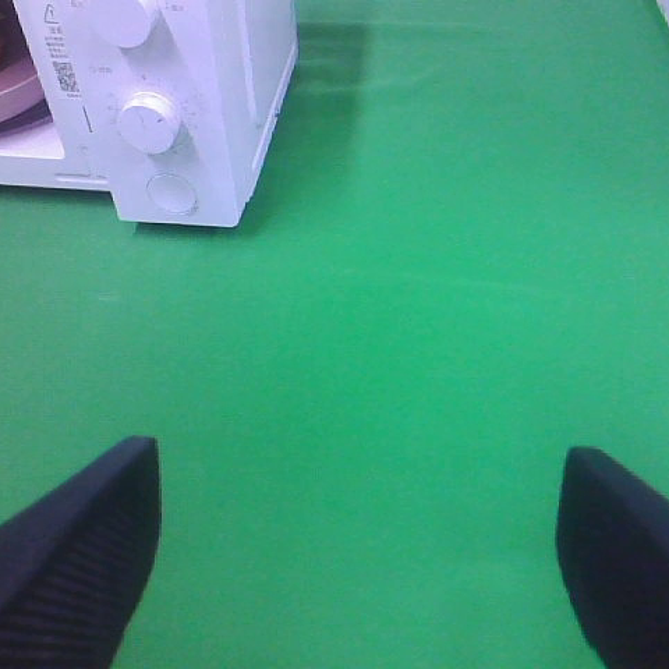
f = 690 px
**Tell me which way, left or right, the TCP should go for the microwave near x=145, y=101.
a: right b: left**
b

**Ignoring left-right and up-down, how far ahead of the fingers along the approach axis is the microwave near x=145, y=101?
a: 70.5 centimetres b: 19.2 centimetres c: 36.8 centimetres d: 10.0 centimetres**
c

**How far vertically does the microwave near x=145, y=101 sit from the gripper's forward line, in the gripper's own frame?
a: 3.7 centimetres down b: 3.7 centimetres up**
b

